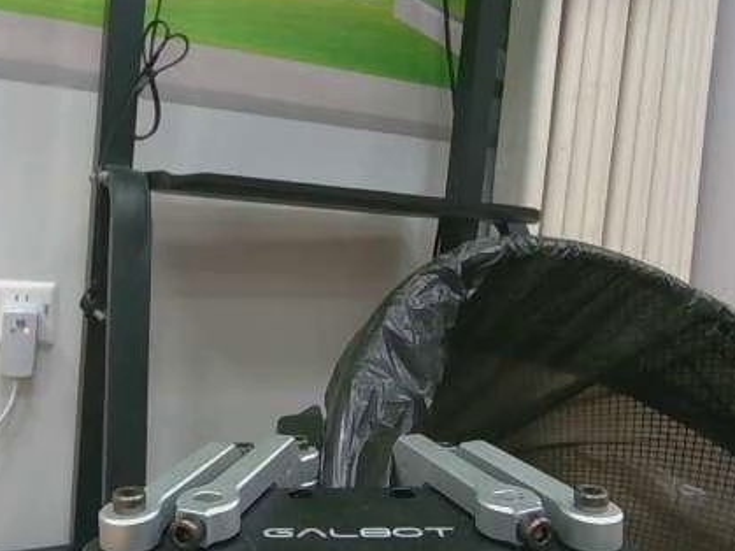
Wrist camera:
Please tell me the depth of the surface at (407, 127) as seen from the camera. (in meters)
roughly 1.122 meters
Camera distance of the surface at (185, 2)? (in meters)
roughly 0.928 meters
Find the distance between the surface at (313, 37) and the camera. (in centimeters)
roughly 102.5 centimeters
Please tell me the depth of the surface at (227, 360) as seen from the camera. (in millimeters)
roughly 1019 millimeters
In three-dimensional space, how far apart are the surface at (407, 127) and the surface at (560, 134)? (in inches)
roughly 9.2 inches
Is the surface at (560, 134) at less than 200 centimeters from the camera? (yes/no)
yes
